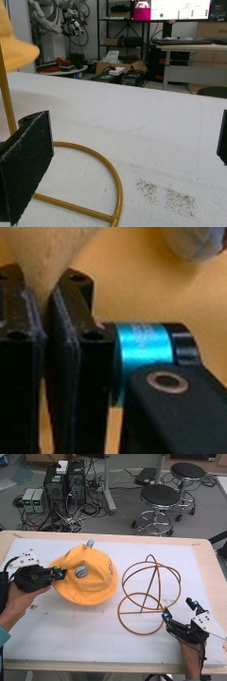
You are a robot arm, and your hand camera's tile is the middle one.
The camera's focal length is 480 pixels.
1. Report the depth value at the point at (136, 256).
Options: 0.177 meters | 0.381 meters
0.177 meters
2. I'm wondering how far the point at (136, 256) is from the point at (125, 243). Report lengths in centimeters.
0.7 centimeters.
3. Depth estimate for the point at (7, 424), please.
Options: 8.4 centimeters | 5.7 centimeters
8.4 centimeters
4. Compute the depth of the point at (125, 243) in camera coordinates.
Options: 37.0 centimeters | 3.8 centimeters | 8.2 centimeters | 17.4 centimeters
17.4 centimeters
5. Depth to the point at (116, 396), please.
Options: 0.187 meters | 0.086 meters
0.086 meters
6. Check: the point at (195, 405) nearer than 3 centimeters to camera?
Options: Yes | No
No
